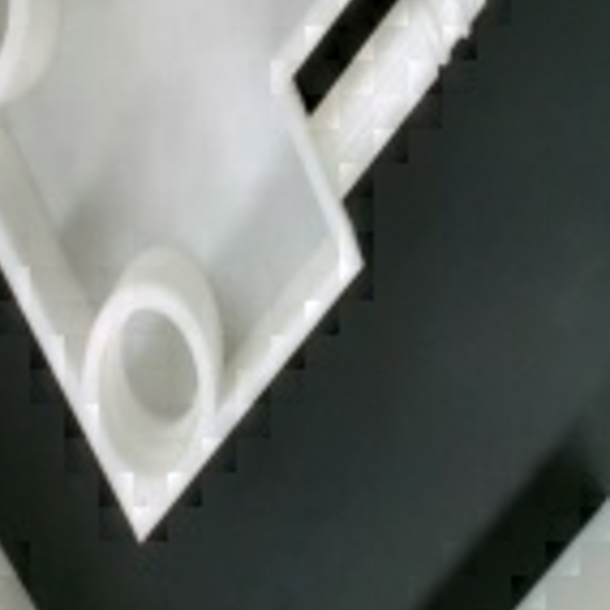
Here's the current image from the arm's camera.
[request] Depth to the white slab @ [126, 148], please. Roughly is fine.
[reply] 19 cm.
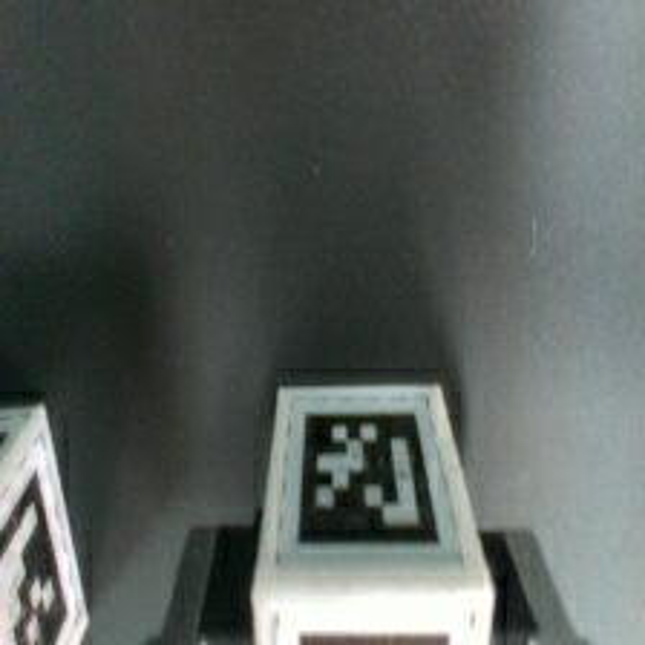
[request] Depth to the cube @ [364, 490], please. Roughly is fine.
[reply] 7 cm.
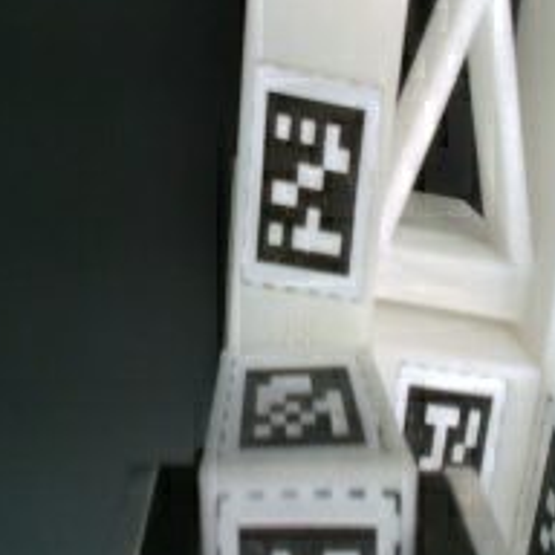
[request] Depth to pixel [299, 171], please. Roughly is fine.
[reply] 9 cm.
